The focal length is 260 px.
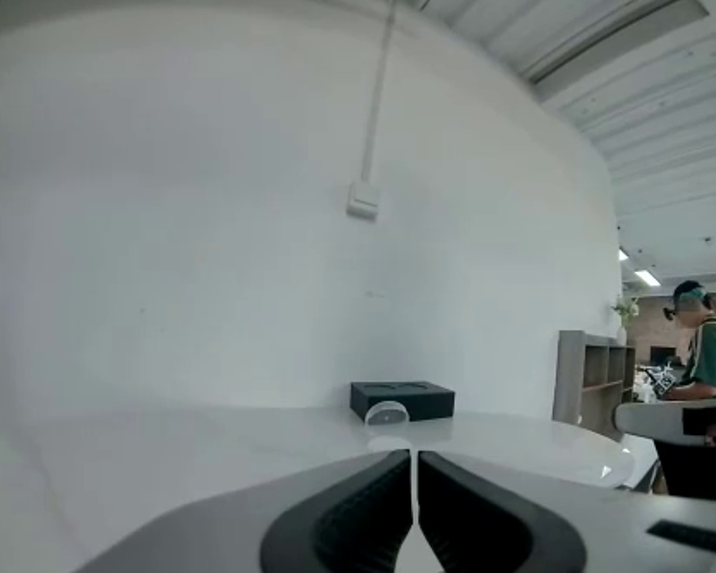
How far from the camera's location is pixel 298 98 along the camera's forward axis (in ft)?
2.443

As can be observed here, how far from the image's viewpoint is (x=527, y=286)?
928 millimetres

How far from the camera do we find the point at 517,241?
3.098ft

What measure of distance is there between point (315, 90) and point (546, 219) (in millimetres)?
1111

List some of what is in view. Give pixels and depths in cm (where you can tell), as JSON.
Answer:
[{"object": "box", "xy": [401, 400], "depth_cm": 54.8}, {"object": "person", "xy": [706, 358]}]

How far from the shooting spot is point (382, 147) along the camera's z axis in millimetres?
807

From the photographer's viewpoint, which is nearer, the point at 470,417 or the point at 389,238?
the point at 470,417

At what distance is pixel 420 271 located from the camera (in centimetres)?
78.1

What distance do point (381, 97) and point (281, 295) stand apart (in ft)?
2.480

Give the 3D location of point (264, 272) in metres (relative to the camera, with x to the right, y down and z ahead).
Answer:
(-0.232, -0.036, 0.650)

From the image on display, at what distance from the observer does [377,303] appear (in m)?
0.725

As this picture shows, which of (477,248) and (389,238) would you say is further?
(477,248)

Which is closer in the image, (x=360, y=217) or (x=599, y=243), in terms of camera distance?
(x=360, y=217)

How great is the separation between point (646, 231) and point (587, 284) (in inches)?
106.91

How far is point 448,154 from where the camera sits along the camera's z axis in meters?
0.891

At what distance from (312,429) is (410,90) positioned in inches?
45.41

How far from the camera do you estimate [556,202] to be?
1099 mm

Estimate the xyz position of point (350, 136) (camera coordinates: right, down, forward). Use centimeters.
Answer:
(-3.7, -46.5, 77.8)
